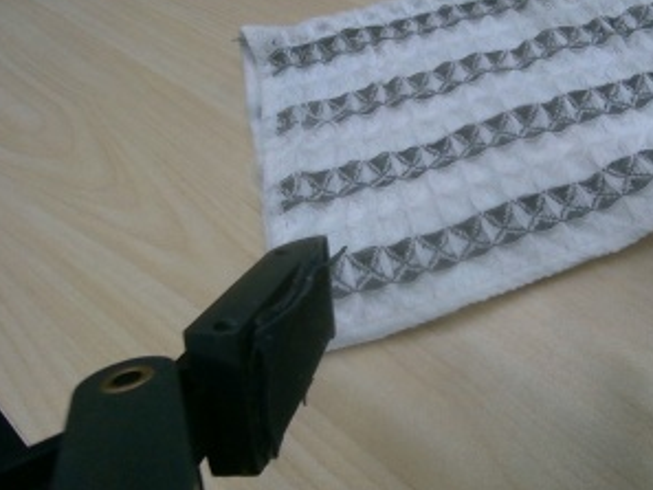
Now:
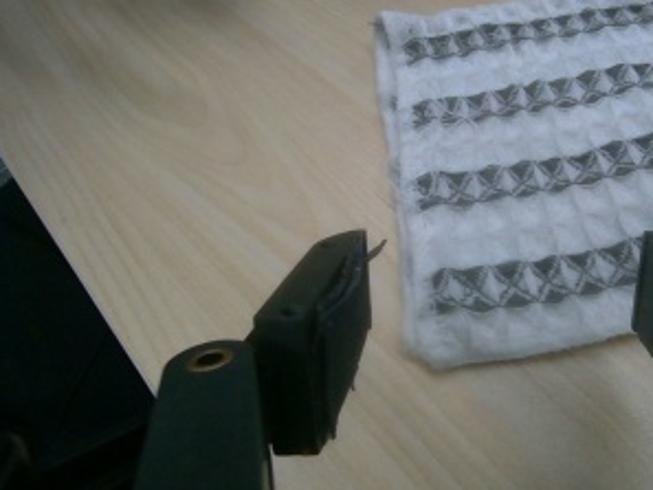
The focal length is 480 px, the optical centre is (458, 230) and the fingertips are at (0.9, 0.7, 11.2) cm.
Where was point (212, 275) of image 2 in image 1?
[79, 301]
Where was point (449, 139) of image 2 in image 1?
[311, 141]
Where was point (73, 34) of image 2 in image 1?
out of view
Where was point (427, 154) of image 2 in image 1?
[290, 158]
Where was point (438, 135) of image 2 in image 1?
[301, 138]
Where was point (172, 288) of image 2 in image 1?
[37, 319]
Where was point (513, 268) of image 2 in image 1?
[370, 254]
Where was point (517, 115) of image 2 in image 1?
[377, 111]
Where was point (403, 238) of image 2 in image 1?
[267, 239]
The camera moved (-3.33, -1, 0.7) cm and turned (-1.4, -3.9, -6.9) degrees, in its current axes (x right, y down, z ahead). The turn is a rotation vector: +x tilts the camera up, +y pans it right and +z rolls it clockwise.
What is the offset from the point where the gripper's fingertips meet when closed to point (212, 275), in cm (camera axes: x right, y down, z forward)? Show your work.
Match in image 1: (79, 301)
Lens distortion: small
Corrected for the turn = (79, 301) rotated by (1.4, 3.9, 6.9) degrees = (125, 244)
Disparity in x = 125 - 212 = -87 px
Pixels from centre = 125 - 458 = -333 px
Depth = (focal length * move right - pixels from centre * move ahead) / disparity = (480 * (-3.33) - (-333) * 0.7) / (-87) = (-1598.4 - (-233.1)) / (-87) = -1365.3 / (-87) = 15.7 cm
Right of the camera = (x - centre x) * depth / focal length = (212 - 458) * 15.7 / 480 = -8.0 cm
Down from the camera = (y - centre y) * depth / focal length = (275 - 230) * 15.7 / 480 = 1.5 cm
From the fingertips = (right, down, depth) - fingertips = (-8.0, 1.5, 15.7) - (0.9, 0.7, 11.2) = (-8.9, 0.8, 4.5) cm
Between the fingers? no
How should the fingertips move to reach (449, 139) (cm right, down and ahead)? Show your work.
Match in image 1: (311, 141)
Lens distortion: small
Corrected for the turn = (311, 141) rotated by (1.4, 3.9, 6.9) degrees = (358, 116)
Disparity in x = 358 - 449 = -91 px
Pixels from centre = 358 - 458 = -100 px
Depth = (focal length * move right - pixels from centre * move ahead) / disparity = (480 * (-3.33) - (-100) * 0.7) / (-91) = (-1598.4 - (-70)) / (-91) = -1528.4 / (-91) = 16.8 cm
Right of the camera = (x - centre x) * depth / focal length = (449 - 458) * 16.8 / 480 = -0.3 cm
Down from the camera = (y - centre y) * depth / focal length = (139 - 230) * 16.8 / 480 = -3.2 cm
From the fingertips = (right, down, depth) - fingertips = (-0.3, -3.2, 16.8) - (0.9, 0.7, 11.2) = (-1.2, -3.9, 5.6) cm
Between the fingers? no
